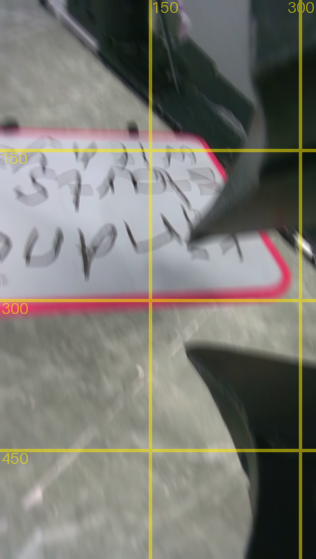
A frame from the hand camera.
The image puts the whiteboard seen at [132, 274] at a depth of 18.3 cm.
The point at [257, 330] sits 35.4 cm from the camera.
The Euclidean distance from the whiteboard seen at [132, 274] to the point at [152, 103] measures 33.3 cm.
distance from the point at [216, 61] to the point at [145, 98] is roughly 13.2 cm
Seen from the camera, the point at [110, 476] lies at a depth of 30.2 cm.
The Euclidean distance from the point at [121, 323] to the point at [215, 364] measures 23.5 cm.
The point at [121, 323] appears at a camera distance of 33.6 cm.
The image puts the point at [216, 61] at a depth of 43.0 cm.
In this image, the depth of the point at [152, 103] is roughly 40.3 cm.
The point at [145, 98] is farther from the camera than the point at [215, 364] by 29.2 cm.
